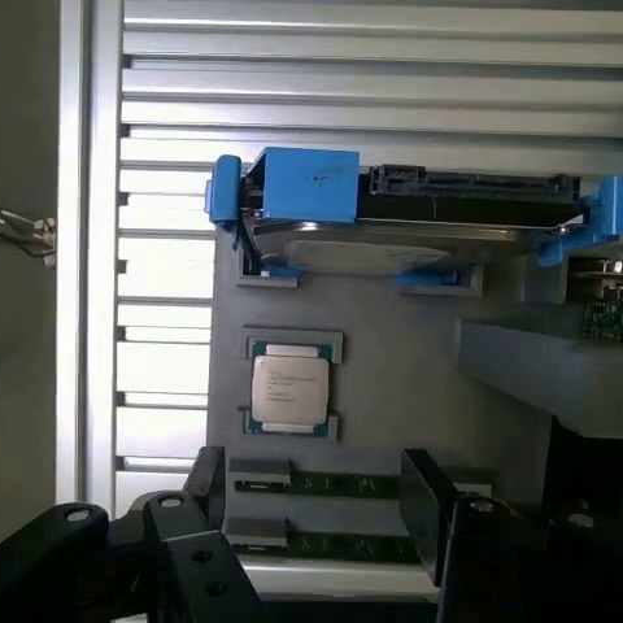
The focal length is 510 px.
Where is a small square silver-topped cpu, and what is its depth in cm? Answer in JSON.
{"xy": [290, 386], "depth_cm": 28.5}
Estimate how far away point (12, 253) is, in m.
1.13
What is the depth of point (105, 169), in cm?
30.1
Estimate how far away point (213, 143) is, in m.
0.30
